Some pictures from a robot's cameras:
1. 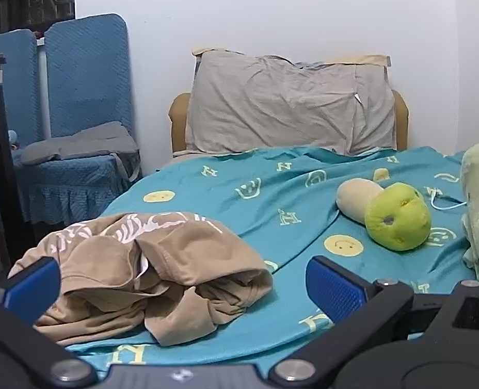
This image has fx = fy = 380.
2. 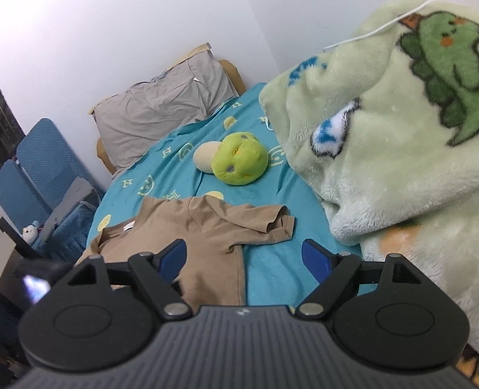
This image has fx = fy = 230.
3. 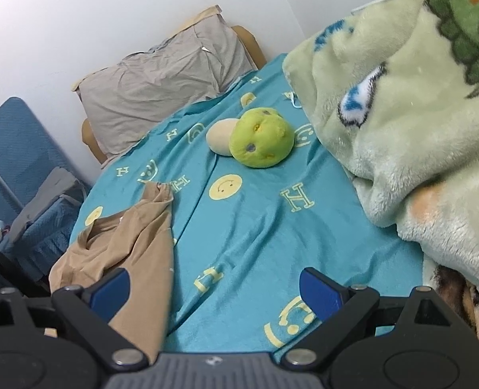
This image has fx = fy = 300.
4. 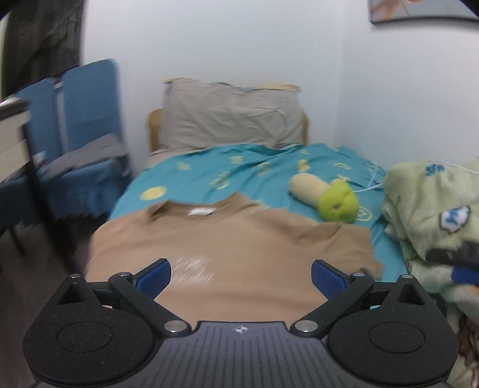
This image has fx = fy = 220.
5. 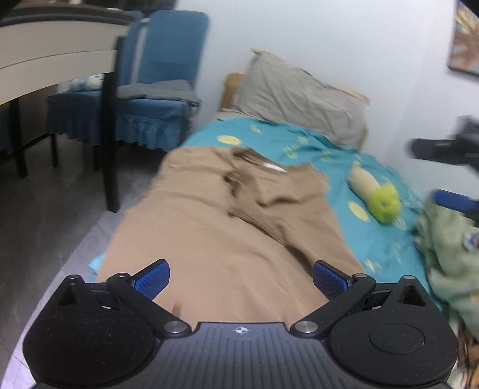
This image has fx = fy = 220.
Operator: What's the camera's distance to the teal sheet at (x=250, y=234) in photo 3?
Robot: 0.39 m
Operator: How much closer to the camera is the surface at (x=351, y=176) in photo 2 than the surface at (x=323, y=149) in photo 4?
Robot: 0.82 m
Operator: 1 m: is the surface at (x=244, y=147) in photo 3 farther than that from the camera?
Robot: no
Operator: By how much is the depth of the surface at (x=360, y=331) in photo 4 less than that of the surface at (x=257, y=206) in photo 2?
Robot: 0.37 m
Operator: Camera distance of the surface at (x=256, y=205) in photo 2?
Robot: 0.43 m
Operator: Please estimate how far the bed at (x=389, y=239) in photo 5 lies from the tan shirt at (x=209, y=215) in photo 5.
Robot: 0.44 m
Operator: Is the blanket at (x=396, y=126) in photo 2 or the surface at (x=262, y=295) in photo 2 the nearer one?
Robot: the blanket at (x=396, y=126) in photo 2
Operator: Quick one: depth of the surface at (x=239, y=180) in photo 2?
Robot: 0.48 m
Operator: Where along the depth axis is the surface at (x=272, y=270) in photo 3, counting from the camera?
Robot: 0.34 m
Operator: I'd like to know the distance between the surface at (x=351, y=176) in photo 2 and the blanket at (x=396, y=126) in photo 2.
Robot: 0.06 m
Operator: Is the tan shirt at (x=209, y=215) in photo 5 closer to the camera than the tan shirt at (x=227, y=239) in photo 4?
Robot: yes
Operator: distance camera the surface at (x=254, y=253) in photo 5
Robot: 0.30 m
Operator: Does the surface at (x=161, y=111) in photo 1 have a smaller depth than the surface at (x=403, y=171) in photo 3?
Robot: no
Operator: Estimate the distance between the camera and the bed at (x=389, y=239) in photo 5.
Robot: 0.47 m
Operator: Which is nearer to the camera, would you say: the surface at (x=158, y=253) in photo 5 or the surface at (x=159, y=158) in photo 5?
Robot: the surface at (x=158, y=253) in photo 5
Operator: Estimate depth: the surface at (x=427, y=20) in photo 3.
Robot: 0.20 m
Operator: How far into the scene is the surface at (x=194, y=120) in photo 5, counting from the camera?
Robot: 1.22 m
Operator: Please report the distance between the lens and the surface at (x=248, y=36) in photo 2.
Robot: 1.05 m
